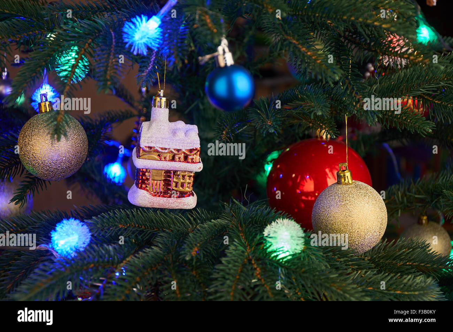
the red glossy bauble at pixel 309,175/the spot at 149,33 farther from lens: the red glossy bauble at pixel 309,175
which farther the spot at 317,64 or the house-shaped ornament: the house-shaped ornament
the second gold glitter bauble at pixel 350,214 depth estimate: 40.7 cm
